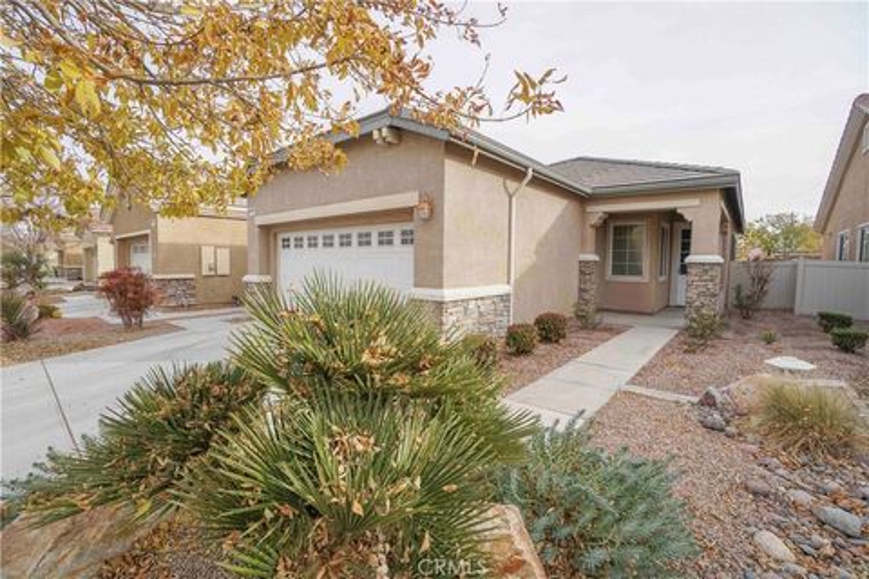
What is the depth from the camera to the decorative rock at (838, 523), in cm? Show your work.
Edges: (813, 508), (862, 530)
Actual span across the view ≈ 39.1 cm
Span in the image = sqrt((862 - 813)^2 + (530 - 508)^2) = 54 px
Focal length ≈ 410 px
Distance from the camera = focal length * actual span / span in the image = 410 * 39.1 / 54 = 296.9 cm
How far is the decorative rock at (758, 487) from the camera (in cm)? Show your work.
Edges: (744, 484), (773, 490)
Actual span across the view ≈ 23.8 cm
Span in the image = sqrt((773 - 744)^2 + (490 - 484)^2) = 30 px
Distance from the camera = focal length * actual span / span in the image = 410 * 23.8 / 30 = 325.3 cm
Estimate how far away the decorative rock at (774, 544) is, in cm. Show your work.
Edges: (755, 531), (793, 561)
Actual span across the view ≈ 32.2 cm
Span in the image = sqrt((793 - 755)^2 + (561 - 531)^2) = 48 px
Distance from the camera = focal length * actual span / span in the image = 410 * 32.2 / 48 = 275.0 cm
